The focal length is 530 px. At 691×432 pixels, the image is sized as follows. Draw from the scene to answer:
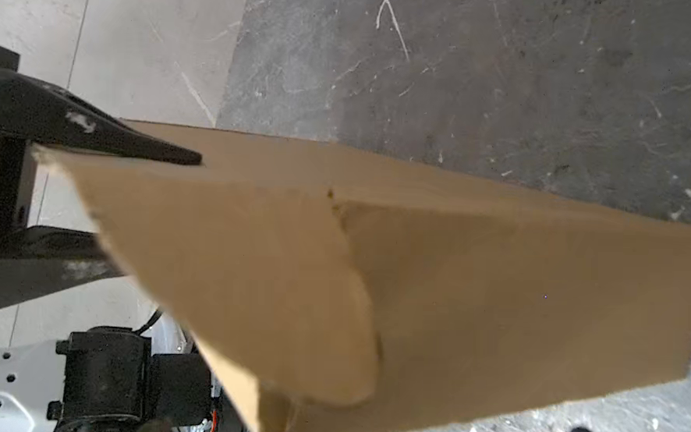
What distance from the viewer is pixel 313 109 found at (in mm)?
468

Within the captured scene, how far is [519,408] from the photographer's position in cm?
14.2

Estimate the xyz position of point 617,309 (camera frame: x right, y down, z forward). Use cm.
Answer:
(8.0, 2.5, 15.6)

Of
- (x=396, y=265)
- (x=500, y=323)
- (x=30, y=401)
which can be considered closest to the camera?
(x=396, y=265)

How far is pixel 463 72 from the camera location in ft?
1.005

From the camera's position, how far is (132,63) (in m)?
0.712

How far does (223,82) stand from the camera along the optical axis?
77.5cm

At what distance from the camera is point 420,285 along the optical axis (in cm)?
11.4

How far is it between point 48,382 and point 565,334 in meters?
0.436

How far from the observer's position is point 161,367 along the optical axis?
517 mm

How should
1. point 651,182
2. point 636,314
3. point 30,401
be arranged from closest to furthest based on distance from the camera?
point 636,314 < point 651,182 < point 30,401

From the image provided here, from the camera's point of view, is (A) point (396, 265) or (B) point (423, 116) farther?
(B) point (423, 116)

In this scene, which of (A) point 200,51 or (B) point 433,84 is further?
(A) point 200,51

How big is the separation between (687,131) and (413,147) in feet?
0.552

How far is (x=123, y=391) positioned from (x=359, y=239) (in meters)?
0.441

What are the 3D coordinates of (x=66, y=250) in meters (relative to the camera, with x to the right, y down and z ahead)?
(-0.108, 0.011, 0.211)

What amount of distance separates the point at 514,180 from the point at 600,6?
0.088m

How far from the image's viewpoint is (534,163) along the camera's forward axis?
25.6cm

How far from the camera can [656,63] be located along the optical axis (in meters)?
0.208

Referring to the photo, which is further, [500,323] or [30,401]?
[30,401]

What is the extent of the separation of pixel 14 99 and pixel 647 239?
0.217 meters

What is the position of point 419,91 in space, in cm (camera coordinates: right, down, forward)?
(4.9, -7.8, 33.9)

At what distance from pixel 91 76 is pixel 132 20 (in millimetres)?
87
